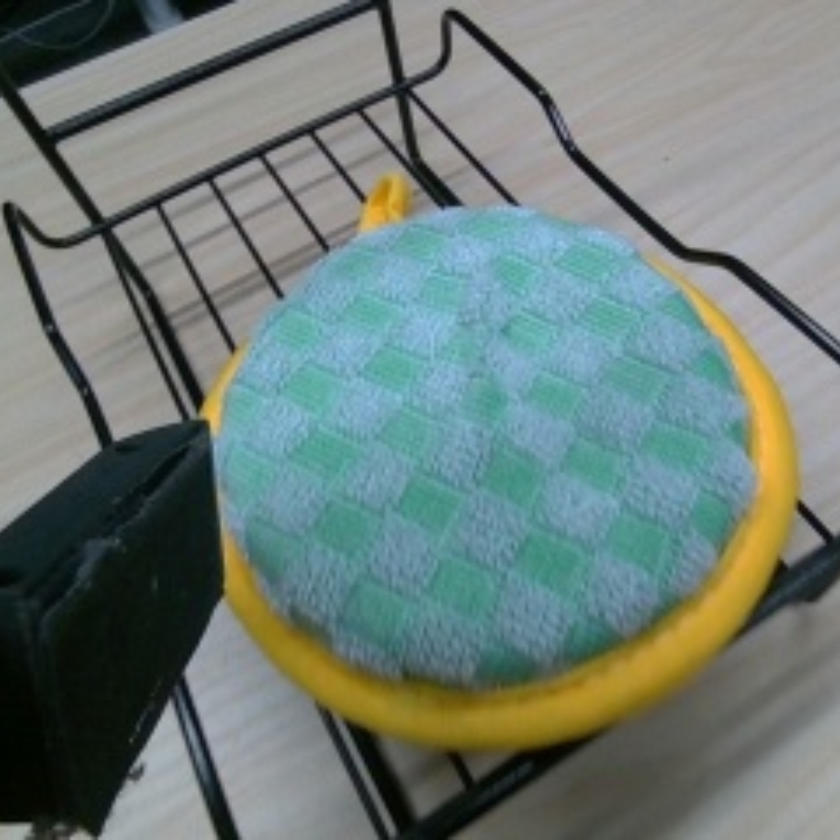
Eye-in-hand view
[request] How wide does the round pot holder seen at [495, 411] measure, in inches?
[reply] 4.3 in wide.
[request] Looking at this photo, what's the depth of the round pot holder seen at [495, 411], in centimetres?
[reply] The depth is 14.2 cm.
